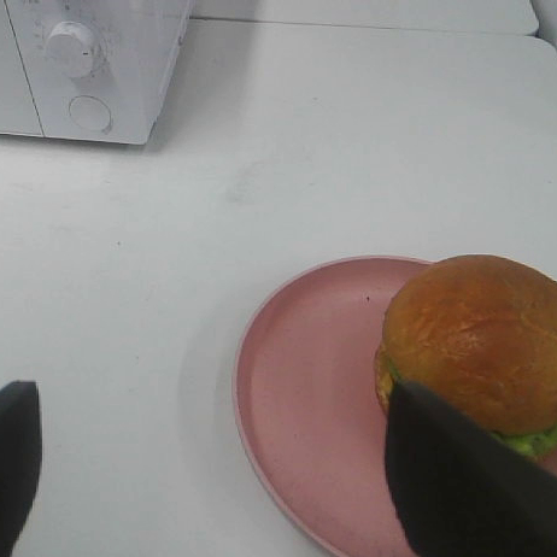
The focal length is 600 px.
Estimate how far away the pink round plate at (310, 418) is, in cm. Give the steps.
Actual span ≈ 18.5 cm
Edge pixels: (329, 264), (332, 553)
Span in the image = √((332 − 329)² + (553 − 264)²) = 289 px
Depth = focal length × actual span ÷ span in the image = 600 × 18.5 ÷ 289 = 38.4 cm
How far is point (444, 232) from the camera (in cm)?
47.9
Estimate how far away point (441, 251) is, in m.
0.466
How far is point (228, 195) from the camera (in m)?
0.507
